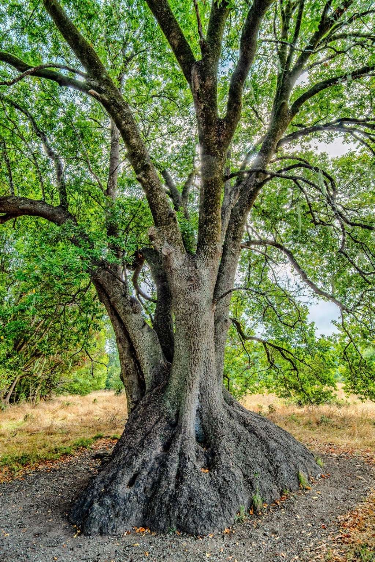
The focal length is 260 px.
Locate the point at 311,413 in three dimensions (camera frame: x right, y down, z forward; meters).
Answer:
(4.35, 4.67, 9.24)

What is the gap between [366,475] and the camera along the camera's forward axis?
4328 millimetres

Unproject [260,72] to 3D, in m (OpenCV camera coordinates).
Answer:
(1.72, -4.90, 6.17)

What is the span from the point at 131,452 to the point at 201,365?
58.6 inches

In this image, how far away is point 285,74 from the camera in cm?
491

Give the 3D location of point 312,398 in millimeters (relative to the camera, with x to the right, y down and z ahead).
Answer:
(4312, 4040, 9070)

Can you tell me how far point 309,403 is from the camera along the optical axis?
8.80 meters

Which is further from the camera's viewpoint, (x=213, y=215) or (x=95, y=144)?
(x=95, y=144)

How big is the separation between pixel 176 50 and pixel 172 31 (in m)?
0.24

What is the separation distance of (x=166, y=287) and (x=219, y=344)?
1.74 meters

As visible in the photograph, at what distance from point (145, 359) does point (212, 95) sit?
14.7 feet

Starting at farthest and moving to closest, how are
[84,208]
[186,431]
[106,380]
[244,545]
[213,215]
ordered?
[106,380] → [84,208] → [213,215] → [186,431] → [244,545]

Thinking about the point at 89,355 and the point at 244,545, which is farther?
the point at 89,355

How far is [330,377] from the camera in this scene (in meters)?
8.52

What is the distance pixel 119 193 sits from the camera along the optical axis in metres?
6.80

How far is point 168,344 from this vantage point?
5.26 meters

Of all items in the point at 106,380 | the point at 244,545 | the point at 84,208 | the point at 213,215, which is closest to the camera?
the point at 244,545

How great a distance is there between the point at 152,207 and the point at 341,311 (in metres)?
3.90

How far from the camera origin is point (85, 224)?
4.41 m

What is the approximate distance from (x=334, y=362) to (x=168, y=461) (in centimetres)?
767

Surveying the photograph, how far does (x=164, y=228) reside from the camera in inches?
165

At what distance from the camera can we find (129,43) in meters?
6.42

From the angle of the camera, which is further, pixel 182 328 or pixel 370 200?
pixel 370 200
